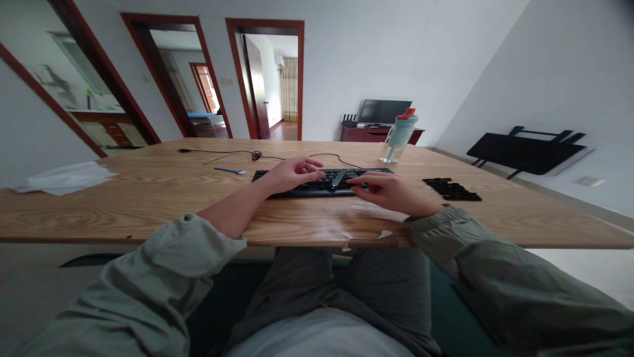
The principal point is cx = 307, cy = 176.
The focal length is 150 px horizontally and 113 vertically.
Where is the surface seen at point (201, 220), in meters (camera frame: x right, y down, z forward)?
(-0.143, 0.078, 0.206)

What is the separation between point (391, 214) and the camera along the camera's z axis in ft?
1.059

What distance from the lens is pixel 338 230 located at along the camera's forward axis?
28.1cm

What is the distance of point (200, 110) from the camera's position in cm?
566.9

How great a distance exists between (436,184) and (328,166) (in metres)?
0.325

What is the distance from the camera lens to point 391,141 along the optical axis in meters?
0.561

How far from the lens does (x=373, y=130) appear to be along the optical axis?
7.775 feet

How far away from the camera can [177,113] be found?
2.234 metres

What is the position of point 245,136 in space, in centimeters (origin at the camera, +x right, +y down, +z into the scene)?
(-102.5, -86.9, 255.5)

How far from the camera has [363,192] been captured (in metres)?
0.276

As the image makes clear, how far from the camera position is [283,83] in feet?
15.889

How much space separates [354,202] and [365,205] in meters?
0.025

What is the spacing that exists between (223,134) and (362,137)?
185.40 inches

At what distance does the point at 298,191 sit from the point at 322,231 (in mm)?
142

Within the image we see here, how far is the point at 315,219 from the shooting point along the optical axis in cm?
30.1

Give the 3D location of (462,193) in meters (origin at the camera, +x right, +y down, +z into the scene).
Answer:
(0.408, 0.060, 0.401)

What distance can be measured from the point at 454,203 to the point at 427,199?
19.6 centimetres
